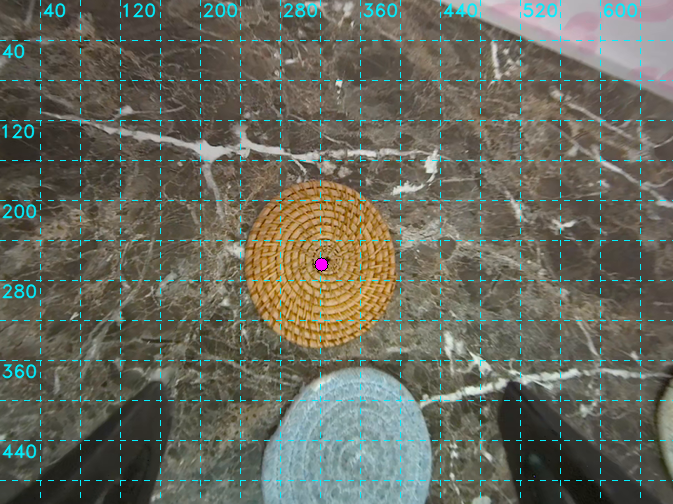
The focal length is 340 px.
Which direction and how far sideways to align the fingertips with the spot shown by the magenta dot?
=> Left: 0.5 cm.
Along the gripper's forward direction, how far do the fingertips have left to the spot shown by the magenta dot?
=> About 13.0 cm.
